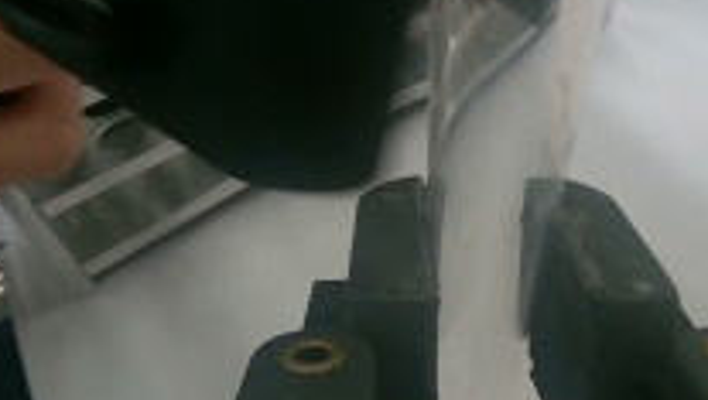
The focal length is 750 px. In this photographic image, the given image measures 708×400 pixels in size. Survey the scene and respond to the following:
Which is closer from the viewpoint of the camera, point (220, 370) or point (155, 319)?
point (220, 370)

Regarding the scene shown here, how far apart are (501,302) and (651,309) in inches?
0.79

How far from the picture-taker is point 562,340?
0.08 metres

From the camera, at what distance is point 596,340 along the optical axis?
0.07m

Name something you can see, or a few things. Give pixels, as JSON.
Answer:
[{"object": "clear test tube", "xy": [507, 97]}]

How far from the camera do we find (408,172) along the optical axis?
0.28 metres

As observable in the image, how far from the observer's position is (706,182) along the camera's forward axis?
0.24 m

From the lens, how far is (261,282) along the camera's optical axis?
25.8 cm

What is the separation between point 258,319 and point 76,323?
6.7 centimetres

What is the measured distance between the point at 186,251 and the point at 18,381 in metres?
0.10

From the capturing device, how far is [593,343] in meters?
0.07

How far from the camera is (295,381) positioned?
0.229ft

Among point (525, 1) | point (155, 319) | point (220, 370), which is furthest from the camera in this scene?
point (155, 319)

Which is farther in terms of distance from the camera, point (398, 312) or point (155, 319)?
point (155, 319)

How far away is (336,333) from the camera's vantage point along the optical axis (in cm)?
7.7

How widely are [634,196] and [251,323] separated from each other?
135 mm

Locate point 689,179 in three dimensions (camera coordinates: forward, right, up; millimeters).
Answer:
(246, 115, 7)

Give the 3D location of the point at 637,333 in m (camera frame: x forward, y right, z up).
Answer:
(0.072, 0.029, -0.013)
